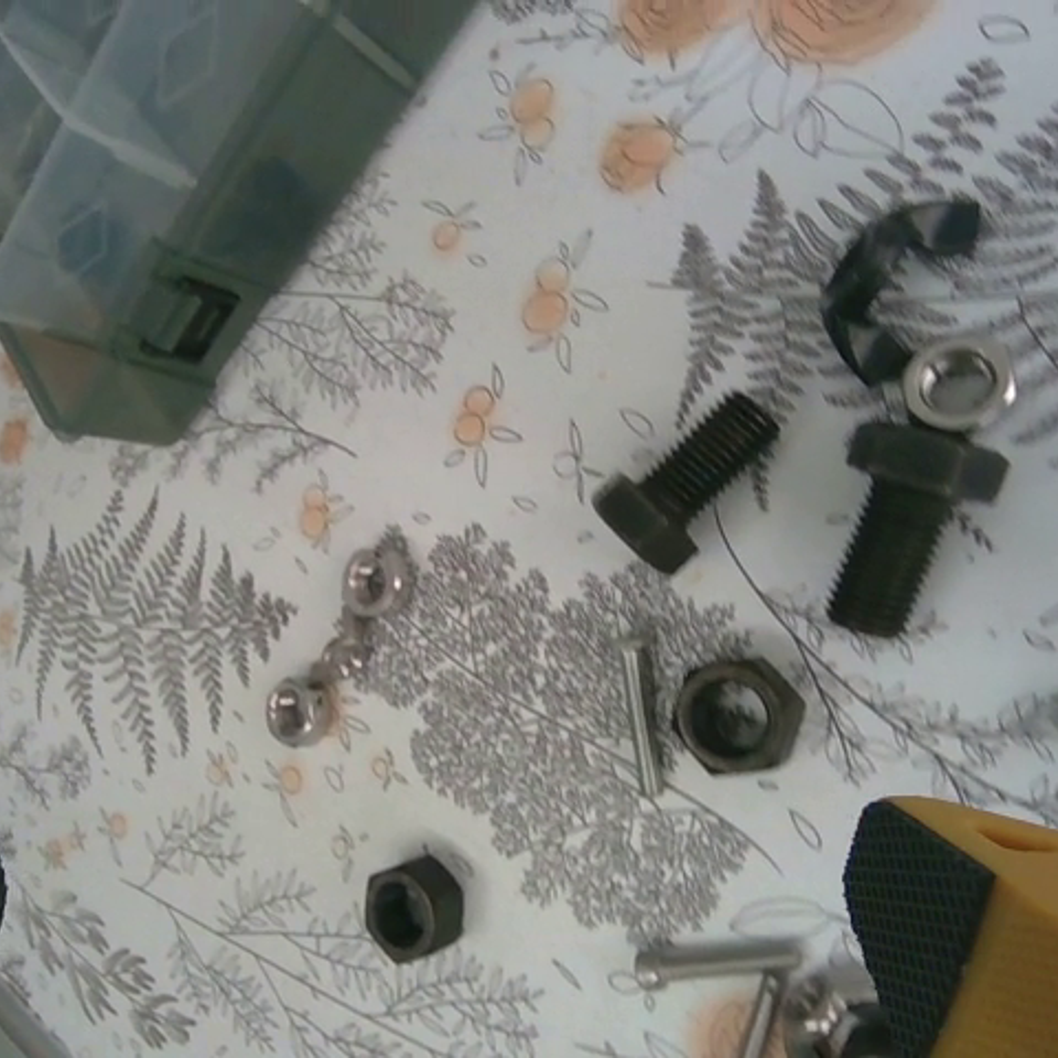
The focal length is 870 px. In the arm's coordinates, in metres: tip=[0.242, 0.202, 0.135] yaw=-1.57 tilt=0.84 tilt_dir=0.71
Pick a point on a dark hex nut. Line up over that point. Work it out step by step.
Dark hex nut: at (739, 717)
Where the gripper would land: (733, 749)
Offset right in the image ≈ -0.002 m
Offset up in the image ≈ 0.006 m
Image right, in the arm's axes = (cos(yaw), sin(yaw)) = (cos(-1.57), sin(-1.57)) = (0.001, -1.000)
Image up, in the arm's axes = (-sin(yaw), cos(yaw)) = (1.000, 0.001)
Move = offset right · image right + offset up · image up = -0.002 · (0.001, -1.000) + 0.006 · (1.000, 0.001) = (0.006, 0.002) m
Goal = tip + move = (0.242, 0.202) + (0.006, 0.002) = (0.248, 0.204) m
Length of the move = √(0.006² + 0.002²) = 0.006 m
Lined up to begin with (within 0.02 m)? 0.006 < 0.02, so yes
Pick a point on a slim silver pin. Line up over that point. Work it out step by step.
Slim silver pin: at (640, 706)
Where the gripper would land: (733, 749)
Offset right in the image ≈ -0.023 m
Offset up in the image ≈ 0.008 m
Image right, in the arm's axes = (cos(yaw), sin(yaw)) = (cos(-1.57), sin(-1.57)) = (0.001, -1.000)
Image up, in the arm's axes = (-sin(yaw), cos(yaw)) = (1.000, 0.001)
Move = offset right · image right + offset up · image up = -0.023 · (0.001, -1.000) + 0.008 · (1.000, 0.001) = (0.008, 0.023) m
Goal = tip + move = (0.242, 0.202) + (0.008, 0.023) = (0.250, 0.225) m
Length of the move = √(0.008² + 0.023²) = 0.024 m
Lined up to begin with (within 0.02 m)? 0.024 ≥ 0.02, so no
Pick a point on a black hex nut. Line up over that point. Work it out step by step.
Black hex nut: at (417, 902)
Where the gripper would land: (733, 749)
Offset right in the image ≈ -0.090 m
Offset up in the image ≈ -0.047 m
Image right, in the arm's axes = (cos(yaw), sin(yaw)) = (cos(-1.57), sin(-1.57)) = (0.001, -1.000)
Image up, in the arm's axes = (-sin(yaw), cos(yaw)) = (1.000, 0.001)
Move = offset right · image right + offset up · image up = -0.090 · (0.001, -1.000) + (-0.047) · (1.000, 0.001) = (-0.047, 0.090) m
Goal = tip + move = (0.242, 0.202) + (-0.047, 0.090) = (0.195, 0.292) m
Length of the move = √((-0.047)² + 0.090²) = 0.102 m
Lined up to begin with (within 0.02 m)? 0.102 ≥ 0.02, so no
